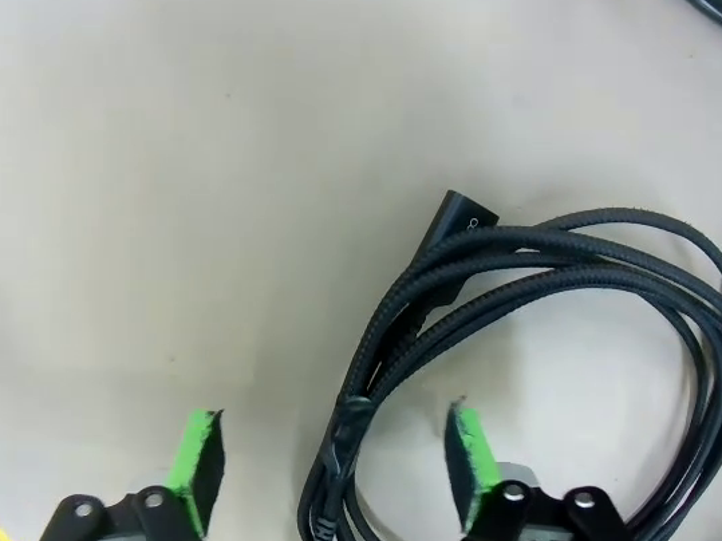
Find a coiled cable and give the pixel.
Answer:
(540,273)

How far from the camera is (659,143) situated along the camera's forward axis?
5.57 inches

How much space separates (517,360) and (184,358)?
0.376ft

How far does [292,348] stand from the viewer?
15.7 centimetres

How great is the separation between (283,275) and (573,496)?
105 millimetres

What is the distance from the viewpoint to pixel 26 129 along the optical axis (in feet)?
0.463

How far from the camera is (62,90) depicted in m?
0.139

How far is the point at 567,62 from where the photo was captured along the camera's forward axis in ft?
0.450

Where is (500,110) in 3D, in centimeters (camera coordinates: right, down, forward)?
(4.3, -5.0, 14.1)

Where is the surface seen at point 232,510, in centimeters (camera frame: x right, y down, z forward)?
(-5.1, 9.5, 17.1)

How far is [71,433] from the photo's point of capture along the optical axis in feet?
0.543

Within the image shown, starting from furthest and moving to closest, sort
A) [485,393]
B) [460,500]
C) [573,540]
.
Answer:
[485,393]
[460,500]
[573,540]

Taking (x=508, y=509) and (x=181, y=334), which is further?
(x=181, y=334)

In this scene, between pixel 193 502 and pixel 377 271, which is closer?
pixel 193 502

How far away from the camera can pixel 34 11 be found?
13.2 centimetres

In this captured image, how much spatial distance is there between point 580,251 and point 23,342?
20.0 centimetres

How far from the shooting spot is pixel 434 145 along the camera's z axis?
5.64 inches

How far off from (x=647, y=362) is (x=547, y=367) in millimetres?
43
